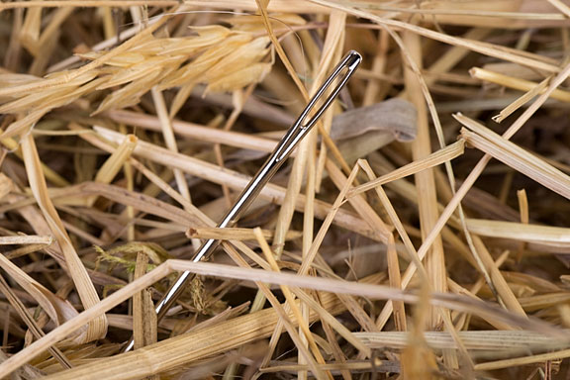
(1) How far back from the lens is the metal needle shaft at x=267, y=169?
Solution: Maybe 12.6 cm.
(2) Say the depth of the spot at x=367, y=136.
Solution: I'd estimate 14.5 cm.
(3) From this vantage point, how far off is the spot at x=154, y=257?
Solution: 13.1 cm from the camera.
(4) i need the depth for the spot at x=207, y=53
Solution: The depth is 13.7 cm.
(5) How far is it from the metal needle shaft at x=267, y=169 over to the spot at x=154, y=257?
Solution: ~2.3 cm
